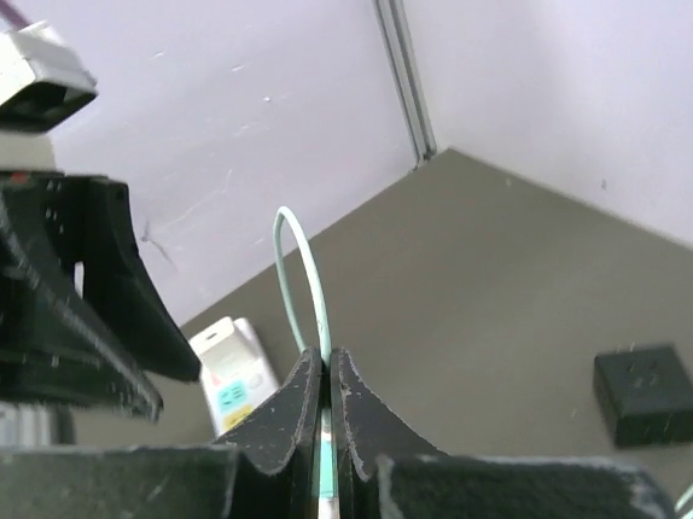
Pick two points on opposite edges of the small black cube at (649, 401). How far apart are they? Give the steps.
True size ≈ 7.7 cm
Endpoints: (642, 348), (655, 443)
Size in pixels = √((655 − 642)² + (443 − 348)²) = 96 px
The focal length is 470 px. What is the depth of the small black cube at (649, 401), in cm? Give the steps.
Depth = focal length × true size ÷ size in pixels = 470 × 7.7 ÷ 96 = 37.7 cm
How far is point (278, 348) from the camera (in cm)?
60.4
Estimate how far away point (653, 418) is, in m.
0.35
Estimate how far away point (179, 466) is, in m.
0.03
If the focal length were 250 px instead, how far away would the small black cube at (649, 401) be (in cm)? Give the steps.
Depth = focal length × true size ÷ size in pixels = 250 × 7.7 ÷ 96 = 20.1 cm
